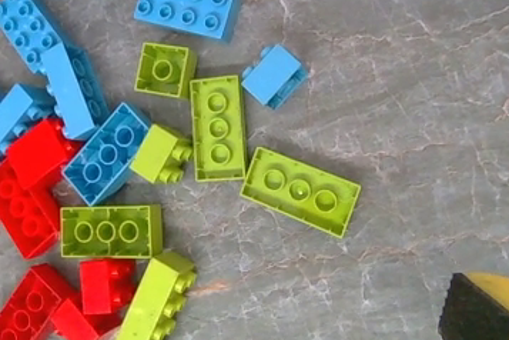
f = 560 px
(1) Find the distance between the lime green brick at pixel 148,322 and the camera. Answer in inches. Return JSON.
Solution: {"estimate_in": 12.8}
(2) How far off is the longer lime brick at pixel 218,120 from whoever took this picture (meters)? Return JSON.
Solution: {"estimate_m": 0.351}
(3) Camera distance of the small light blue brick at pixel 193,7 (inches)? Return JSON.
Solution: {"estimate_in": 14.0}
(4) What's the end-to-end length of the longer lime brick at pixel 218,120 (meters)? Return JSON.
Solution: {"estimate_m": 0.065}
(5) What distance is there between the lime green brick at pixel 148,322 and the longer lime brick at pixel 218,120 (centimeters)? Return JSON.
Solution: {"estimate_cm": 12.6}
